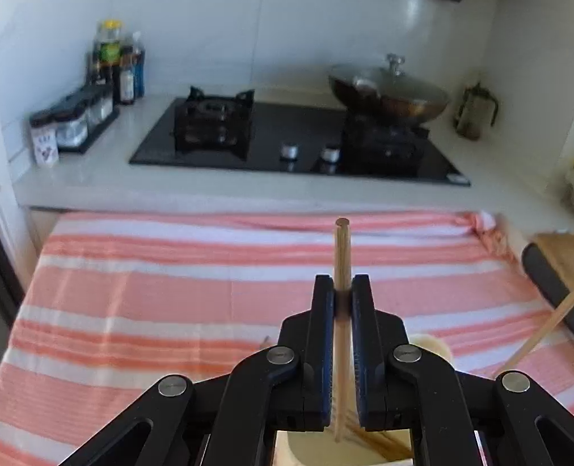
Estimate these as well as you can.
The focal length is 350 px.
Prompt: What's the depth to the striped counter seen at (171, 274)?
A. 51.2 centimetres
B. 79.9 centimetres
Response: A

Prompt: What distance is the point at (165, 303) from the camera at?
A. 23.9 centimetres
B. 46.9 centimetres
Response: B

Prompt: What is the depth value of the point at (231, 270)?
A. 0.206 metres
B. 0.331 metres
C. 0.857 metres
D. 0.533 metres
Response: D

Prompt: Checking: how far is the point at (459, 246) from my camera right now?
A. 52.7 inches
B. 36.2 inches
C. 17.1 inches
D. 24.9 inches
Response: D

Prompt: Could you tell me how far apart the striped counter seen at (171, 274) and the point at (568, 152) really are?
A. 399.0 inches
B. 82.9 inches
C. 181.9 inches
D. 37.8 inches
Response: D

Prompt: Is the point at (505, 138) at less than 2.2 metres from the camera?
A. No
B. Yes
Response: B

